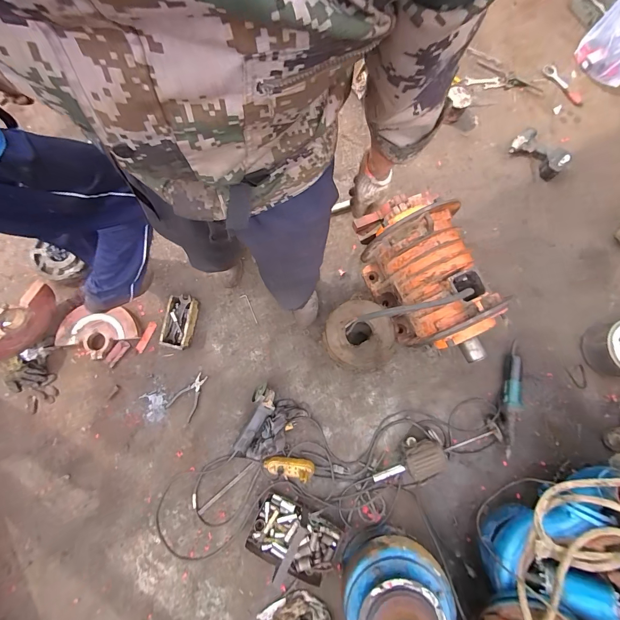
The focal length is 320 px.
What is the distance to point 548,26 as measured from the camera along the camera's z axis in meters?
1.600

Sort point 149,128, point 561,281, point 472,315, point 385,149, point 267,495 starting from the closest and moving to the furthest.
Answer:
point 149,128 → point 385,149 → point 472,315 → point 267,495 → point 561,281

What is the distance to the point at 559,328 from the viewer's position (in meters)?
1.265

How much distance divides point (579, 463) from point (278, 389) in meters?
1.136

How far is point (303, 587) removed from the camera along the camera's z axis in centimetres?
116.2

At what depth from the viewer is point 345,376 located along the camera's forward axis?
128.2 cm

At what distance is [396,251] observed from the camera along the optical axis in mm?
1084

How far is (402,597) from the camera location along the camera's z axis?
907 millimetres

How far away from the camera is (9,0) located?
0.461 ft

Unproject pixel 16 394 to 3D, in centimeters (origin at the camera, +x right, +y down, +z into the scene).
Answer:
(-112.4, 32.5, 122.4)

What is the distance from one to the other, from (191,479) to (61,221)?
3.202 ft

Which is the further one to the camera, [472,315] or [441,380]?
[441,380]

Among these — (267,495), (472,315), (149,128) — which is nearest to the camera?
(149,128)

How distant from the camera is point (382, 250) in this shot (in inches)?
44.80

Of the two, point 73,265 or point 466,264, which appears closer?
point 466,264

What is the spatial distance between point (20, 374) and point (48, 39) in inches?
56.75

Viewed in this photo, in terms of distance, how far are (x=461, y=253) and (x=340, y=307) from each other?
449 mm

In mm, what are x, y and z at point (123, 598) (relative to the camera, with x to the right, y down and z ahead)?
(-677, 1045, 1159)

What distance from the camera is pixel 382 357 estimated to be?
3.816ft

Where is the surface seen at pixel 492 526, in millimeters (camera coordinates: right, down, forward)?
(660, 785, 1160)

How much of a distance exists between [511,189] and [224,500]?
5.745 ft

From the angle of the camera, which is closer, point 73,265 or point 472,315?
point 472,315

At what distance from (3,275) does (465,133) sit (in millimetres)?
2049
